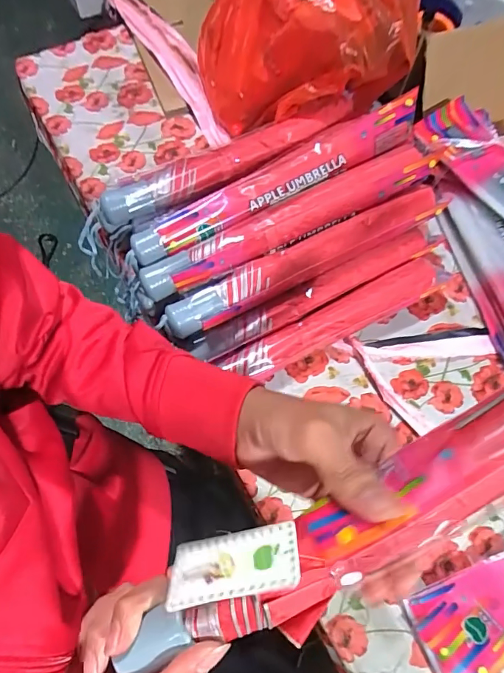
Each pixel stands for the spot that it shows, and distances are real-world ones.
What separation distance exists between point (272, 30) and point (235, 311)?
33.5 centimetres

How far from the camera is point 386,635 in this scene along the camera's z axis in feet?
1.202

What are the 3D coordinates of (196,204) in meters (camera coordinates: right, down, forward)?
(-0.061, -0.136, 0.486)

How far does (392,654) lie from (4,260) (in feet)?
1.523

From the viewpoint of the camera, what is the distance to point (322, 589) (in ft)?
0.682

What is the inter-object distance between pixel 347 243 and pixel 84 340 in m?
0.300

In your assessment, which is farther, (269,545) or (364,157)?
(364,157)

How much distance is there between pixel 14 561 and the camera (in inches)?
8.64

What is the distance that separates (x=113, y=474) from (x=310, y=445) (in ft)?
0.817

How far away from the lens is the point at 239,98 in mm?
605

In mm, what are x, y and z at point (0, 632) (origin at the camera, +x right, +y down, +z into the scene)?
(-138, 163, 204)

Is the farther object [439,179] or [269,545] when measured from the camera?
[439,179]

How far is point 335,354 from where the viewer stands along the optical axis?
50.6cm

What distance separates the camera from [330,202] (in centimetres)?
49.2

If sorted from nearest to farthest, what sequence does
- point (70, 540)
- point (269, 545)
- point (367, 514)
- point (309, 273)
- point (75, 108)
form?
point (367, 514) < point (269, 545) < point (70, 540) < point (309, 273) < point (75, 108)

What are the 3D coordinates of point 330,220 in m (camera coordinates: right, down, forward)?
(0.088, -0.121, 0.495)

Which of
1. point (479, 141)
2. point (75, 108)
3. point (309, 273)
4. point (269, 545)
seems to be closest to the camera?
point (269, 545)

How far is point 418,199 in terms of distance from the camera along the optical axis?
1.689 ft

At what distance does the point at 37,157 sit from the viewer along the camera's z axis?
1647 millimetres

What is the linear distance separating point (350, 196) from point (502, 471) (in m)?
0.370

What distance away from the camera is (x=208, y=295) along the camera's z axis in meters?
0.454

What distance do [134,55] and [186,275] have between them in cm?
46.1

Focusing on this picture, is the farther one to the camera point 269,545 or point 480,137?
point 480,137
